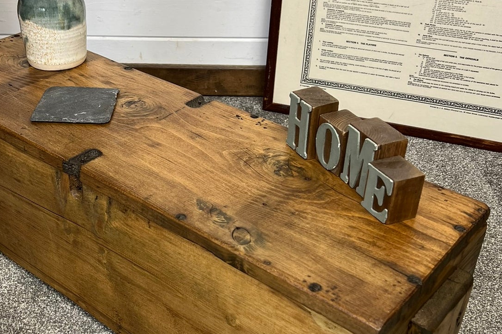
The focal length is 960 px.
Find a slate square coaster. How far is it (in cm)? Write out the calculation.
Pixel: (75, 105)
Edges: (34, 109), (116, 100)
Size in pixels = √((116 - 34)² + (109 - 100)²) = 82 px
Physical size ≈ 10.0 cm
Distance = focal length × physical size / size in pixels = 960 × 10.0 / 82 = 117.1 cm
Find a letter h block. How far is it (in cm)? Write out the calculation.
Pixel: (307, 118)
Edges: (297, 153), (316, 86)
Size in pixels = √((316 - 297)² + (153 - 86)²) = 70 px
Physical size ≈ 7.5 cm
Distance = focal length × physical size / size in pixels = 960 × 7.5 / 70 = 102.9 cm
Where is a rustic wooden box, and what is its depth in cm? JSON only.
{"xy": [207, 246], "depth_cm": 94.7}
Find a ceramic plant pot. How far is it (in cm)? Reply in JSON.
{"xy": [53, 28], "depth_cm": 123.2}
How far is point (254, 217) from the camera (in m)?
0.97
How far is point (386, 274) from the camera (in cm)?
90.0
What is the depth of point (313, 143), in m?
1.05
